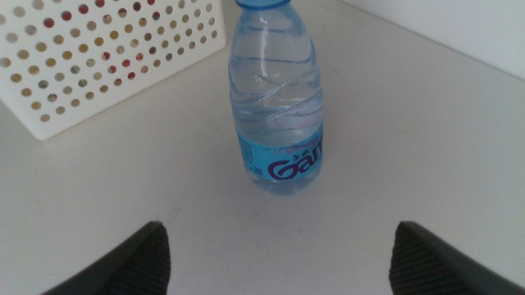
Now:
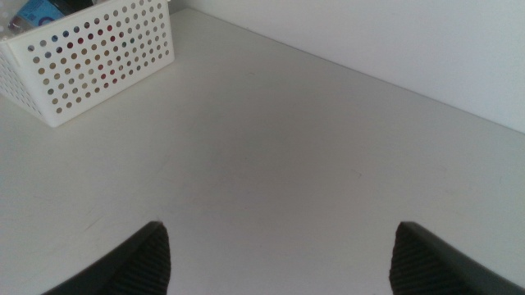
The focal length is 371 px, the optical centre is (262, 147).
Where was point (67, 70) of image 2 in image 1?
[51, 61]
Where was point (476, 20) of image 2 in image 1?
out of view
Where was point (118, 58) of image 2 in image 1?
[134, 43]
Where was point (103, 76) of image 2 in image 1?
[112, 69]
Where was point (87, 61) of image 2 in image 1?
[82, 48]
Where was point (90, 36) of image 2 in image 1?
[83, 8]
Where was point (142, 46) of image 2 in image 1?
[173, 24]
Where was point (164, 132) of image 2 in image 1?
[182, 162]
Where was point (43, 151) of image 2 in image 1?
[16, 176]
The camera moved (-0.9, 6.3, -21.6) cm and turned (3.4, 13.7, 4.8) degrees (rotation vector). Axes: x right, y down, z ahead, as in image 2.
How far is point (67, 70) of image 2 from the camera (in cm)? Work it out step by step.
Same point in image 1: (51, 61)
Lens distortion: small
With the camera's turn undone = (51, 61) rotated by (-3.4, -13.7, -4.8) degrees = (-91, 95)
Disparity in x = -91 - 67 = -158 px
Pixels from centre = -91 - 262 = -353 px
Depth = (focal length * move right - pixels from centre * move ahead) / disparity = (371 * (-0.9) - (-353) * (-21.6)) / (-158) = (-333.9 - 7624.8) / (-158) = -7958.7 / (-158) = 50.4 cm
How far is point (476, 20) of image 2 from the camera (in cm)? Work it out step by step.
Same point in image 1: out of view, so can't triangulate
Depth: about 47.7 cm
